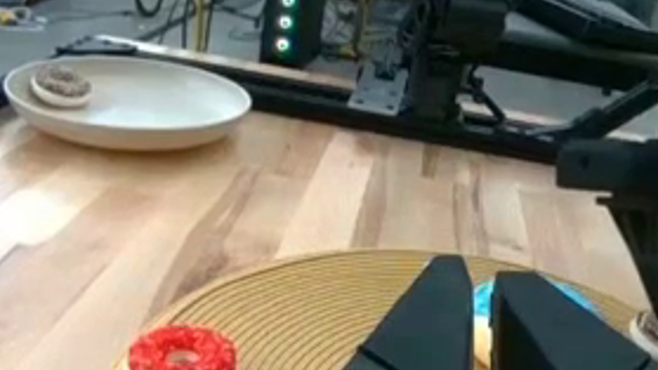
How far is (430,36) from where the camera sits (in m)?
0.718

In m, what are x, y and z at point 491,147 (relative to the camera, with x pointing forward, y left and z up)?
(0.689, -0.150, 0.035)

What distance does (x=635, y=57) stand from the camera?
73.5 centimetres

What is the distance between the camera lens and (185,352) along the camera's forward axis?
350 millimetres

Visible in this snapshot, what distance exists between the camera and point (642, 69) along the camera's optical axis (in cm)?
72.9

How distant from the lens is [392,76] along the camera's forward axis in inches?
31.93

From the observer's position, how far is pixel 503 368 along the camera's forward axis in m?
0.093

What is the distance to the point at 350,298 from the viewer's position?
44.5 cm

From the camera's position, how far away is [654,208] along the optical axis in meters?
0.398

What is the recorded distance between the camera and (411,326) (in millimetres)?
80
